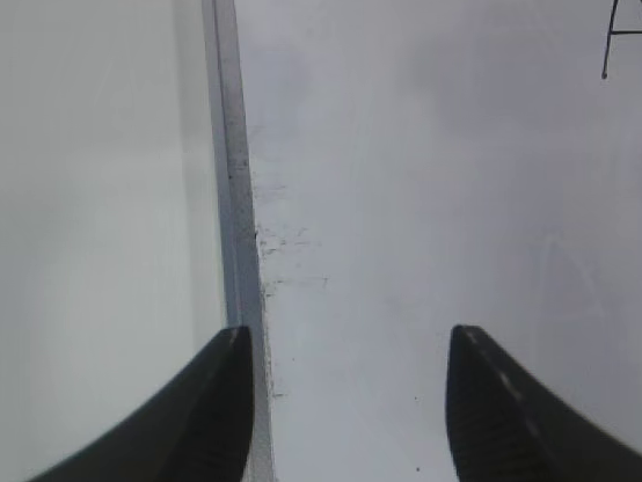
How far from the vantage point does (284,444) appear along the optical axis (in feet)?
0.867

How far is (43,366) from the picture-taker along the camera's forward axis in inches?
10.24

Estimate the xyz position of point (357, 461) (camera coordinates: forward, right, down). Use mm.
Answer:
(267, 17, 101)

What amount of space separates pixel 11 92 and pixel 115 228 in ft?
0.277

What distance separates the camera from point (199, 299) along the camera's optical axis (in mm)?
274

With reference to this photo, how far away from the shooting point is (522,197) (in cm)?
30.5

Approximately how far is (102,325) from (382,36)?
0.207m

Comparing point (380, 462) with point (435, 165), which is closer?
point (380, 462)

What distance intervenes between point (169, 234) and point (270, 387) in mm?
87

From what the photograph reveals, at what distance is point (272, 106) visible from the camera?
0.295 metres

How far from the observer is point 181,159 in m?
0.286

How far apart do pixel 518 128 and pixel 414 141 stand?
2.42 inches

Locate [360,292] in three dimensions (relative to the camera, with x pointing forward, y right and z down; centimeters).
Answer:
(28.2, 2.0, 2.5)

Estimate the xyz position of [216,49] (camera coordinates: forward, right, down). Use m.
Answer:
(0.298, -0.055, -0.100)

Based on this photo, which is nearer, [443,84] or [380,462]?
[380,462]

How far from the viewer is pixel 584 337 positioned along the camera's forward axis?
11.56 inches

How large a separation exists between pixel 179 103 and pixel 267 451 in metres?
0.174

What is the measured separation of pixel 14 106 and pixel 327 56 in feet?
0.514

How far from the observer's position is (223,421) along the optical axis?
0.311ft

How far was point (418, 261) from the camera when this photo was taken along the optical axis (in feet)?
0.950

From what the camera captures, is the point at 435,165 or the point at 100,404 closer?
the point at 100,404
